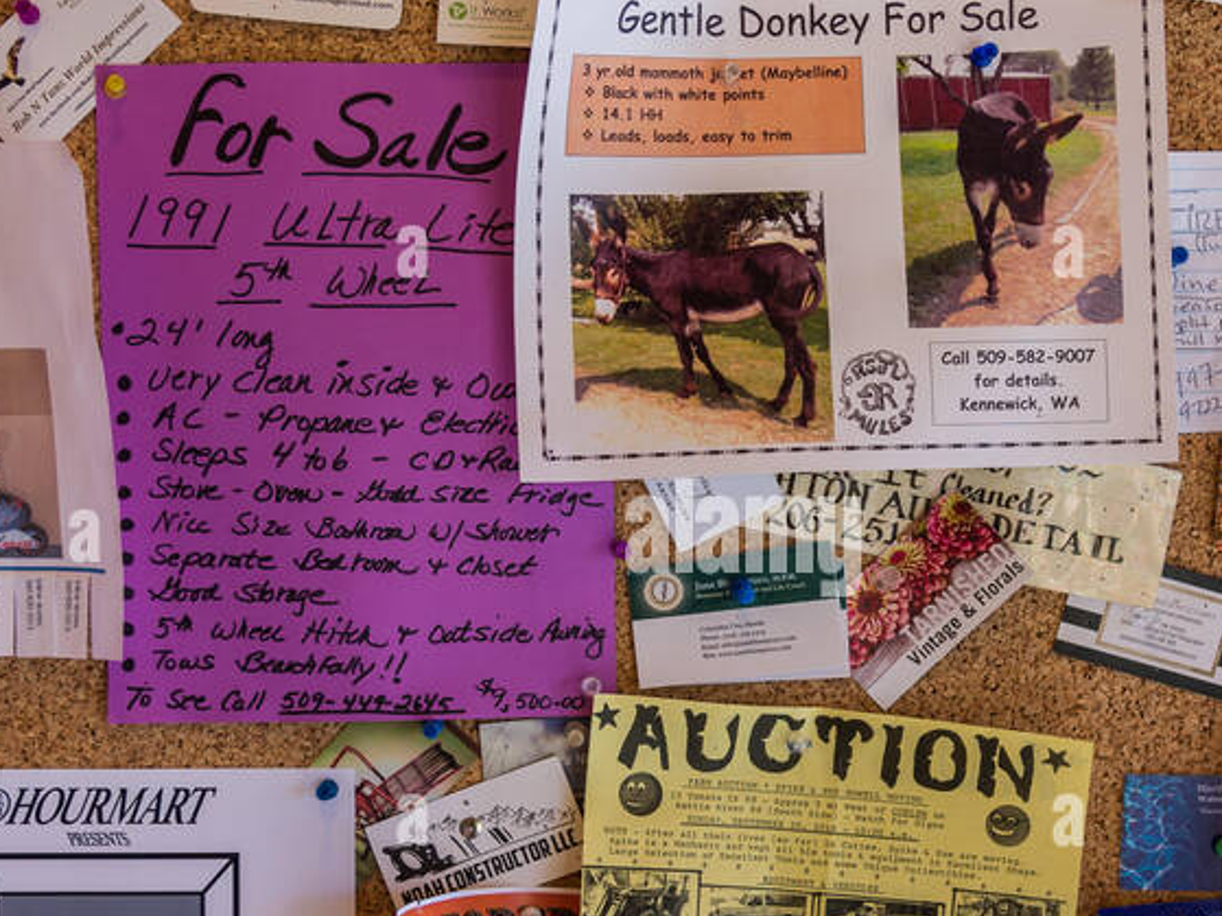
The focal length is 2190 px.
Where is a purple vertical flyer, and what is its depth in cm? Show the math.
Pixel: (331, 401)
Edge pixels: (256, 62), (396, 711)
Size in pixels = √((396 - 256)² + (711 - 62)²) = 664 px
True size ≈ 28.3 cm
Distance from the camera = focal length · true size / size in pixels = 2190 · 28.3 / 664 = 93.3 cm
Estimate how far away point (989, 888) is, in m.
0.945
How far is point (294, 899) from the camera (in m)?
0.944
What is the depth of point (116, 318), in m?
0.926
